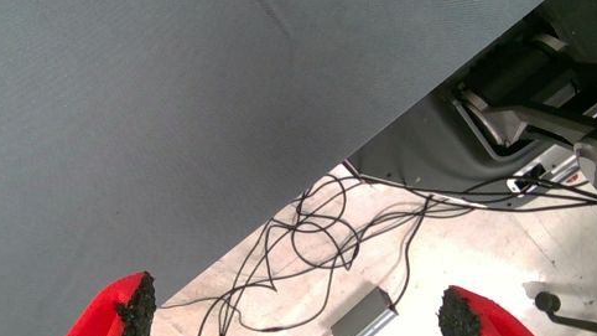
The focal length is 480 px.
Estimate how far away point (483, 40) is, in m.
0.230
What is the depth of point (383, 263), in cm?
141.6
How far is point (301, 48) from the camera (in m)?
0.224
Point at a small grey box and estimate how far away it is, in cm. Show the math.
Pixel: (363, 321)
Opposite edges: (349, 309), (373, 335)
Span in the image = sqrt((373 - 349)**2 + (335 - 309)**2) = 35 px
True span ~ 10.3 cm
Distance from the camera = focal length * true span / span in the image = 480 * 10.3 / 35 = 141.3 cm
